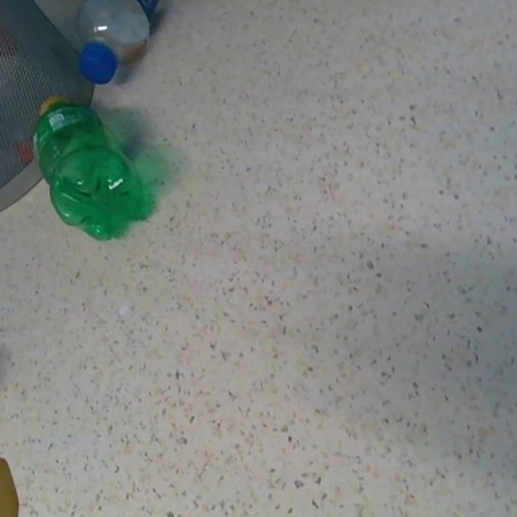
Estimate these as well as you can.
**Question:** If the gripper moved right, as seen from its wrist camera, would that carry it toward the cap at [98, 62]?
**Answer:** no

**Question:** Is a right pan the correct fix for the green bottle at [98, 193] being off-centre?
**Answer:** no

